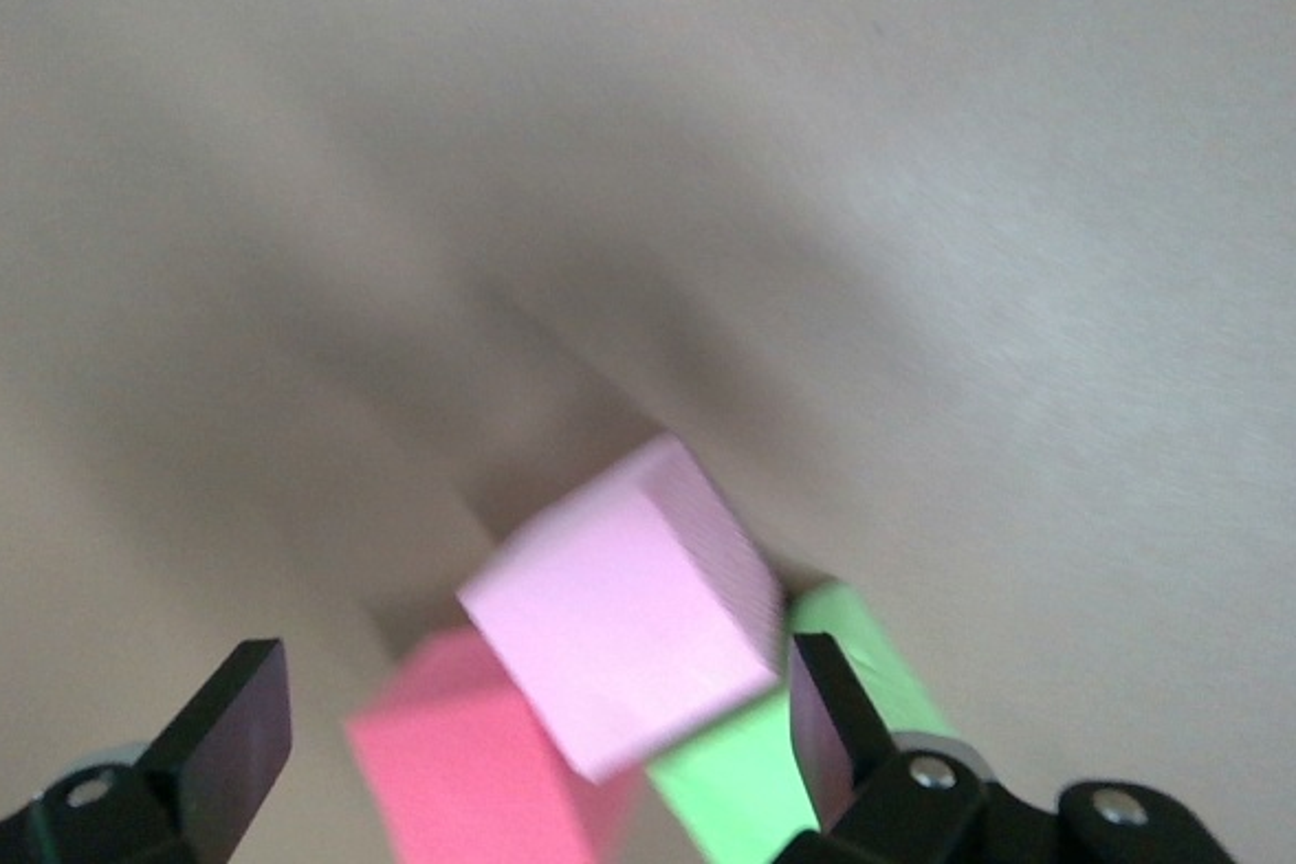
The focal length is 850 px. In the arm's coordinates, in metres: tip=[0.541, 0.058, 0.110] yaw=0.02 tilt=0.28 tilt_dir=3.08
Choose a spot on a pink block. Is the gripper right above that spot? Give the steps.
Pink block: at (628, 610)
Where the gripper would land: (609, 560)
Gap right in the picture ≈ 0.005 m
Gap up in the picture ≈ -0.012 m
Picture right, in the arm's axes = (cos(yaw), sin(yaw)) = (cos(0.02), sin(0.02)) = (1.000, 0.020)
Picture up, in the arm's axes = (-sin(yaw), cos(yaw)) = (-0.020, 1.000)
Move = gap right · picture right + gap up · picture up = 0.005 · (1.000, 0.020) + (-0.012) · (-0.020, 1.000) = (0.005, -0.012) m
New position = tip + move = (0.541, 0.058) + (0.005, -0.012) = (0.546, 0.046) m
Length of the move = √(0.005² + (-0.012)²) = 0.013 m
Lined up (within 0.02 m)? 0.013 < 0.02, so yes
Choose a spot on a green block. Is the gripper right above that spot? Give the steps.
Green block: at (731, 785)
Where the gripper would land: (609, 560)
Gap right in the picture ≈ 0.030 m
Gap up in the picture ≈ -0.059 m
Picture right, in the arm's axes = (cos(yaw), sin(yaw)) = (cos(0.02), sin(0.02)) = (1.000, 0.020)
Picture up, in the arm's axes = (-sin(yaw), cos(yaw)) = (-0.020, 1.000)
Move = gap right · picture right + gap up · picture up = 0.030 · (1.000, 0.020) + (-0.059) · (-0.020, 1.000) = (0.031, -0.058) m
New position = tip + move = (0.541, 0.058) + (0.031, -0.058) = (0.572, 0.000) m
Length of the move = √(0.031² + (-0.058)²) = 0.066 m
Lined up (within 0.02 m)? 0.066 ≥ 0.02, so no
